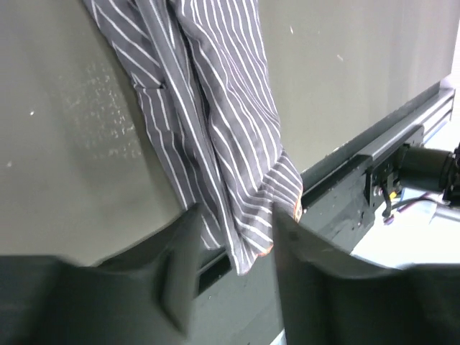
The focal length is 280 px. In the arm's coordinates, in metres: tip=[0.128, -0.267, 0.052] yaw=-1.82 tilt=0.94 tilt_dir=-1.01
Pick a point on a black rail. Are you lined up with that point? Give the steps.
Black rail: pixel (374, 147)
Spot straight below the gripper: (228, 206)
Gap right in the image ≈ 0.304 m
Gap up in the image ≈ -0.006 m (measured in the arm's xy plane; from this camera angle, the point appears above the landing spot)
Image right, in the arm's axes = (cos(yaw), sin(yaw)) = (cos(-1.82), sin(-1.82)) = (-0.247, -0.969)
Image up, in the arm's axes = (-sin(yaw), cos(yaw)) = (0.969, -0.247)
Move = gap right × image right + gap up × image up = 0.304 × (-0.247, -0.969) + (-0.006) × (0.969, -0.247) = (-0.081, -0.293) m
Goal = tip + move = (0.128, -0.267) + (-0.081, -0.293) = (0.047, -0.560) m
Distance to move = √((-0.081)² + (-0.293)²) = 0.304 m
Lined up (within 0.02 m)? 0.304 ≥ 0.02, so no
